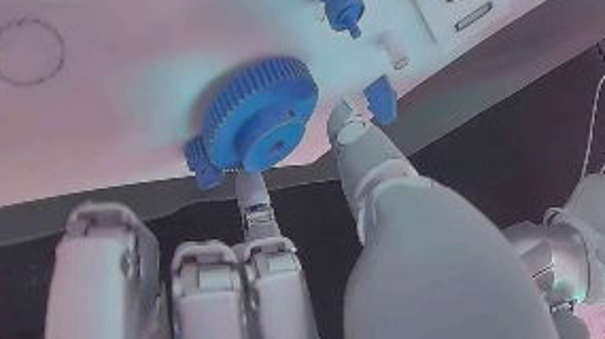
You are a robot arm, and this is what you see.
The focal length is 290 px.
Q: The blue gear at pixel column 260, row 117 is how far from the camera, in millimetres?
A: I'd say 124 millimetres.
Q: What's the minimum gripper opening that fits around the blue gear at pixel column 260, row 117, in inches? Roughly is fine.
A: Somewhere near 2 inches.
